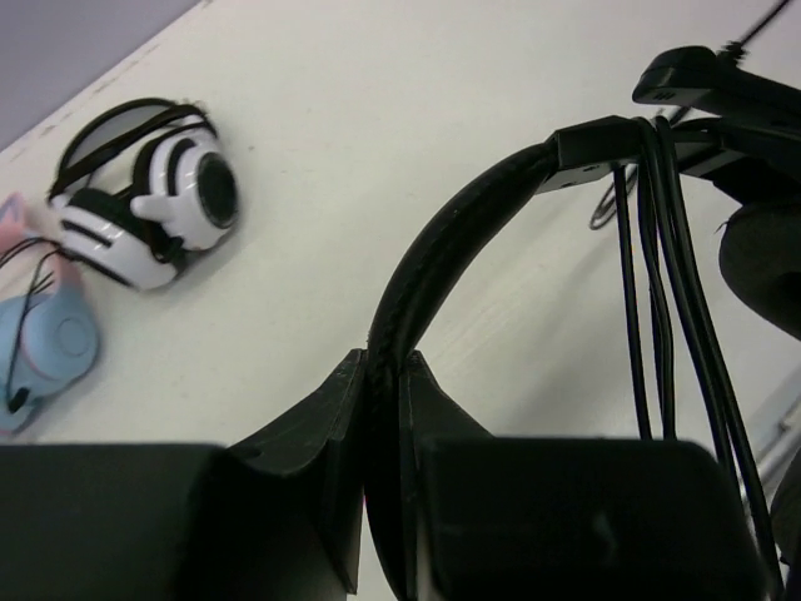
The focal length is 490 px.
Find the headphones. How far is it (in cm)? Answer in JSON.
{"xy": [138, 232], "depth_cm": 38.0}
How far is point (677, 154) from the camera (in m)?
0.138
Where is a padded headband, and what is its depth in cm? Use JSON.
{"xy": [157, 112], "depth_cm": 47.6}
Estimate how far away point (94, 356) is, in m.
0.424
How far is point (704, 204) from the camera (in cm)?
42.5
